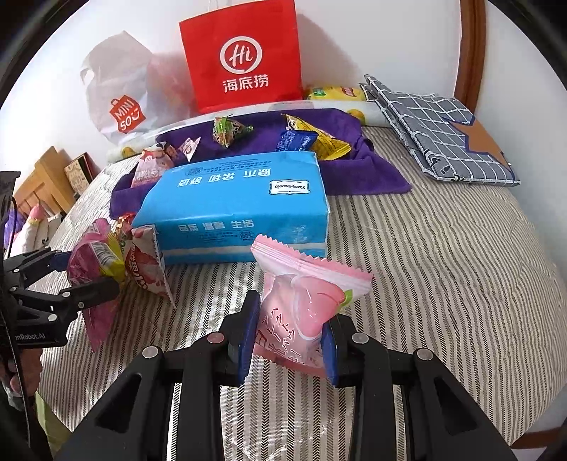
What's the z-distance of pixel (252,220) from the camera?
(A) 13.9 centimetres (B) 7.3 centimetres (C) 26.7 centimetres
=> (A)
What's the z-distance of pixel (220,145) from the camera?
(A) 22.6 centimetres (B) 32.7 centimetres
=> (B)
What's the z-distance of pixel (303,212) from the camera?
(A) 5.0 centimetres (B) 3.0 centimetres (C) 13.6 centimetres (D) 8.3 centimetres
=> (C)
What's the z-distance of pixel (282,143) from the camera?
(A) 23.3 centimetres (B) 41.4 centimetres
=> (A)
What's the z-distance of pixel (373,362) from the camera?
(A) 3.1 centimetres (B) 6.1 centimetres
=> (B)
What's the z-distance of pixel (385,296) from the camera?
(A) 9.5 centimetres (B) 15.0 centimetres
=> (B)
